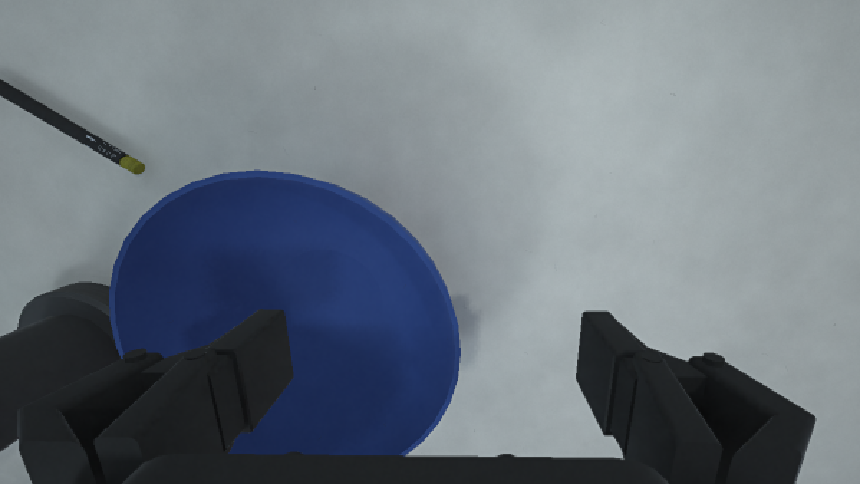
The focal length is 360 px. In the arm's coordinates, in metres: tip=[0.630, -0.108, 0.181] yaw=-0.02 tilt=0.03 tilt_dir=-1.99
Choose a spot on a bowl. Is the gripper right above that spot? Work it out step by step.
Bowl: at (326, 290)
Going straight down, the gripper lands at: (451, 243)
Gap right in the picture ≈ -0.089 m
Gap up in the picture ≈ -0.035 m
Picture right, in the arm's axes = (cos(yaw), sin(yaw)) = (cos(-0.02), sin(-0.02)) = (1.000, -0.020)
Picture up, in the arm's axes = (-sin(yaw), cos(yaw)) = (0.020, 1.000)
Move = gap right × picture right + gap up × picture up = -0.089 × (1.000, -0.020) + (-0.035) × (0.020, 1.000) = (-0.090, -0.033) m
Goal = tip + move = (0.630, -0.108) + (-0.090, -0.033) = (0.540, -0.141) m
Distance to move = √((-0.090)² + (-0.033)²) = 0.096 m
Lined up (within 0.02 m)? 0.096 ≥ 0.02, so no
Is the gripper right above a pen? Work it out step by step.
Pen: at (71, 128)
Going straight down, the gripper lands at: (451, 243)
Gap right in the picture ≈ -0.238 m
Gap up in the picture ≈ 0.074 m
Picture right, in the arm's axes = (cos(yaw), sin(yaw)) = (cos(-0.02), sin(-0.02)) = (1.000, -0.020)
Picture up, in the arm's axes = (-sin(yaw), cos(yaw)) = (0.020, 1.000)
Move = gap right × picture right + gap up × picture up = -0.238 × (1.000, -0.020) + 0.074 × (0.020, 1.000) = (-0.237, 0.079) m
Goal = tip + move = (0.630, -0.108) + (-0.237, 0.079) = (0.393, -0.029) m
Distance to move = √((-0.237)² + 0.079²) = 0.250 m
Lined up (within 0.02 m)? 0.250 ≥ 0.02, so no
